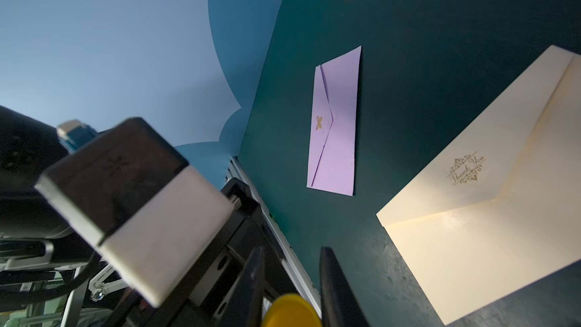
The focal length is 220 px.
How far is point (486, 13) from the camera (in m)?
0.227
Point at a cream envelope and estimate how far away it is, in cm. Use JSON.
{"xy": [497, 215], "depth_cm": 19.4}
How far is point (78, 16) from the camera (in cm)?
48.9
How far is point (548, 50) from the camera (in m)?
0.185
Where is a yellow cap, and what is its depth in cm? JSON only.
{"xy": [290, 326], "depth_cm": 8.2}
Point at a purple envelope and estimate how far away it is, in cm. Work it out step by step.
Location: (332, 133)
Edge pixels: (329, 191), (337, 57)
Size in the image = sqrt((337 - 329)^2 + (191 - 57)^2) = 134 px
Actual size ≈ 21.9 cm
Depth = focal length * actual size / size in the image = 220 * 21.9 / 134 = 36.0 cm
